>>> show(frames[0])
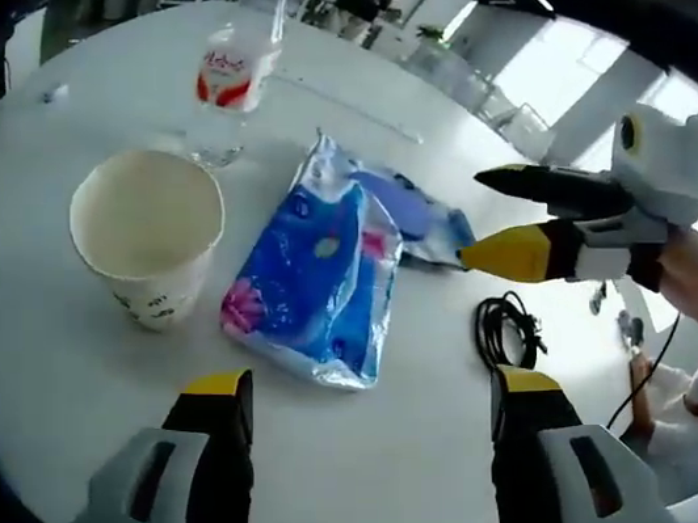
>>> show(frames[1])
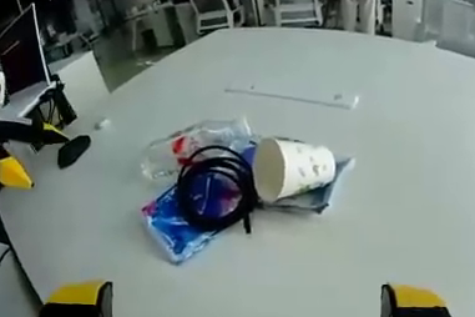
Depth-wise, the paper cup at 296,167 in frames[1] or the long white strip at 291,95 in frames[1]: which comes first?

The paper cup.

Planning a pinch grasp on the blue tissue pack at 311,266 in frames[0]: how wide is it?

10.7 centimetres.

